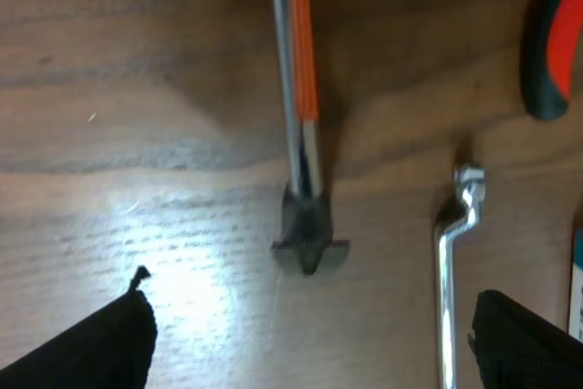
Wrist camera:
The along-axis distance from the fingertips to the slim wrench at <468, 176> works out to 2 inches.
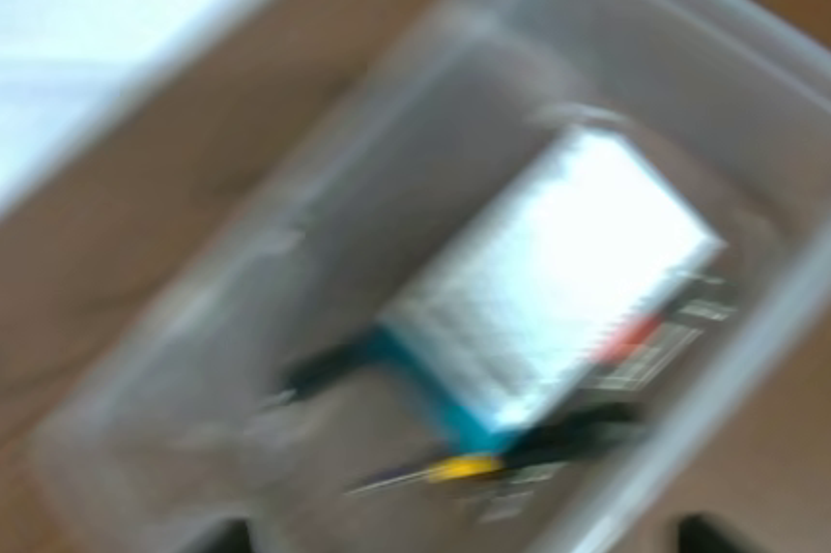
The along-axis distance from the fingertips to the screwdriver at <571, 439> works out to 7 inches.
